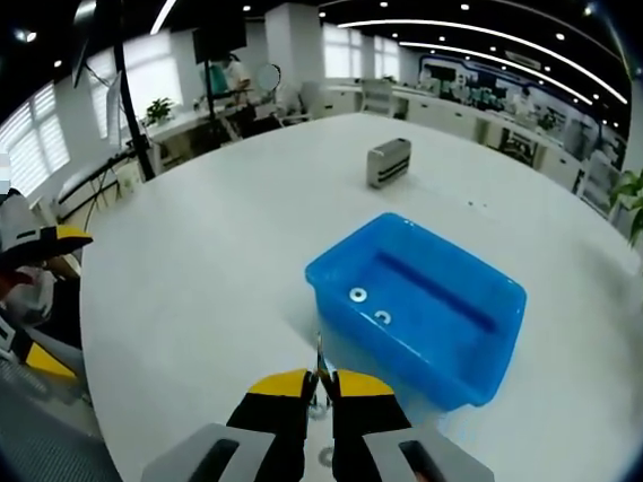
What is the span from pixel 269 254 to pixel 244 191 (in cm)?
18.7

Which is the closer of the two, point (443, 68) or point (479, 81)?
point (479, 81)

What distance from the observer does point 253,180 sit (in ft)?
1.47

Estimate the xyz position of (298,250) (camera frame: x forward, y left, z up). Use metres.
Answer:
(0.283, 0.027, -0.011)

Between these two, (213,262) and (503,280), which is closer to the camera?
(503,280)

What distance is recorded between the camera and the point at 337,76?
451.9 cm

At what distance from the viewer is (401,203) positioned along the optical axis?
1.178ft

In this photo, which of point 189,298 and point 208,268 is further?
point 208,268

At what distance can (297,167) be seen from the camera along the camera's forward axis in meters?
0.48

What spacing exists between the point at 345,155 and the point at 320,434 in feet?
1.73

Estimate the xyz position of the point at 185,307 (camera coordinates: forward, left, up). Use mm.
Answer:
(220, 145, -69)

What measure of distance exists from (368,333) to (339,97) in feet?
11.12

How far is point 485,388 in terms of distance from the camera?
0.337 ft

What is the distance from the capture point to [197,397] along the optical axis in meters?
0.15

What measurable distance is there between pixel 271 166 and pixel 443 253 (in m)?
0.40

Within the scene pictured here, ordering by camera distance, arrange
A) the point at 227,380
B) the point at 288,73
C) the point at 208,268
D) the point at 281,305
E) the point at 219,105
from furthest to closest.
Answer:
the point at 288,73, the point at 219,105, the point at 208,268, the point at 281,305, the point at 227,380

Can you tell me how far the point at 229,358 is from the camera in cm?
17.9

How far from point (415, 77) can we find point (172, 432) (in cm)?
741.3

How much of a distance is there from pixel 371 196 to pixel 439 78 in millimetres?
5497

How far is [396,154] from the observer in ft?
1.26

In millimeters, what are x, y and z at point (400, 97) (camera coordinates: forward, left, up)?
(2346, -923, 1700)

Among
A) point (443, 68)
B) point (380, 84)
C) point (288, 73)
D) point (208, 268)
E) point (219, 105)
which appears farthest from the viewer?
point (443, 68)

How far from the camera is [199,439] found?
0.04 meters
